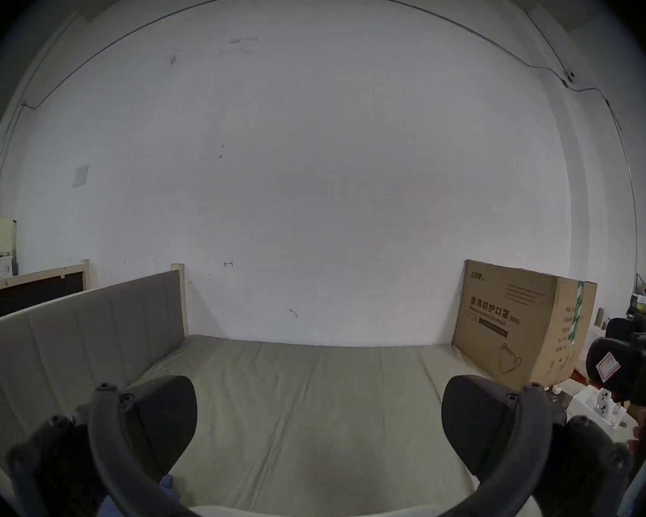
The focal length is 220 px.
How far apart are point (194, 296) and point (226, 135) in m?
0.873

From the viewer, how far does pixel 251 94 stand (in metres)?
0.970

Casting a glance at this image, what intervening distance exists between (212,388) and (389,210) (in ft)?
3.549

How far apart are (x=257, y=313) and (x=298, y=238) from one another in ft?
1.401

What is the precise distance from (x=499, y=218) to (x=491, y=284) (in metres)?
0.509

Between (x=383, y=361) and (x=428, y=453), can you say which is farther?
(x=383, y=361)

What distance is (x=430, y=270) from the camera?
1.081 metres

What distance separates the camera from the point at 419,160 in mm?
1036

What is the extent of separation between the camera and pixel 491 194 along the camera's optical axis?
3.493 feet

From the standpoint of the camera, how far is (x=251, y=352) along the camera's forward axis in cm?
92.6

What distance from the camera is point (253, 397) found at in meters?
0.608

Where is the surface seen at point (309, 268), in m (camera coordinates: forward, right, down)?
(1.053, -0.065, 0.045)

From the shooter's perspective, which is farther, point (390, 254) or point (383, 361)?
point (390, 254)

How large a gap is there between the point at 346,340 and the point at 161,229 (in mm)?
1170

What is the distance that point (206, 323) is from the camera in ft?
3.441

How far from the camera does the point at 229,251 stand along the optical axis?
3.380 feet

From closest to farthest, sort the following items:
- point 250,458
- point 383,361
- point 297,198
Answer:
point 250,458, point 383,361, point 297,198

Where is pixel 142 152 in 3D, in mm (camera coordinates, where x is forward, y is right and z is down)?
(957, -1089, -675)

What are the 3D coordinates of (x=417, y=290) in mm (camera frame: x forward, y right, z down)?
(1086, 496, 161)

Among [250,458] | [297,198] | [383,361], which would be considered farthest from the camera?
[297,198]

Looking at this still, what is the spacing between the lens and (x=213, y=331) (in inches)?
41.47

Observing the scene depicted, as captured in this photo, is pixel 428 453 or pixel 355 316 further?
pixel 355 316

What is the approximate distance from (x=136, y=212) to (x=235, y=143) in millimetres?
716
